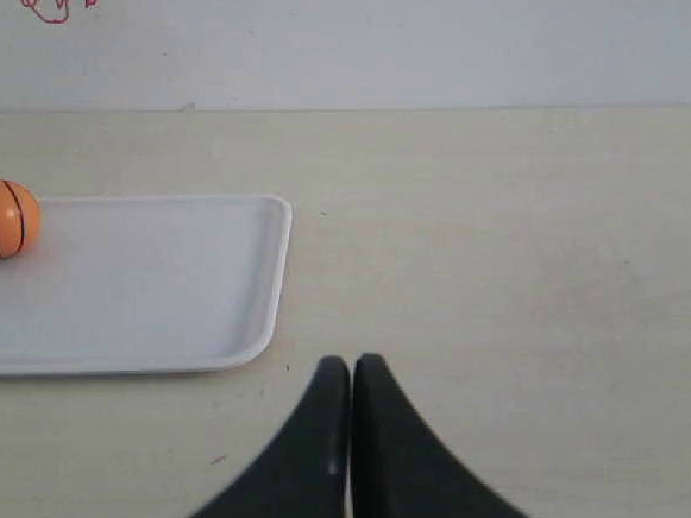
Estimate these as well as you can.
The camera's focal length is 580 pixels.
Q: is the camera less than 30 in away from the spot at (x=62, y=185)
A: Yes.
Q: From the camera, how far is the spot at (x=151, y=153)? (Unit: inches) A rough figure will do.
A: 24 in.
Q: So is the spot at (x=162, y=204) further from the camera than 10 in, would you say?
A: Yes.
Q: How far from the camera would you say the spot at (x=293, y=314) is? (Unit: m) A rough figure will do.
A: I'd estimate 0.39 m.
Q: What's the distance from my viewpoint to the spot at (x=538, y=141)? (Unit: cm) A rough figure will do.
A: The spot at (x=538, y=141) sits about 59 cm away.
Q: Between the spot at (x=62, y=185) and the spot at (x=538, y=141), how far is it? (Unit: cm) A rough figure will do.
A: The distance is about 46 cm.
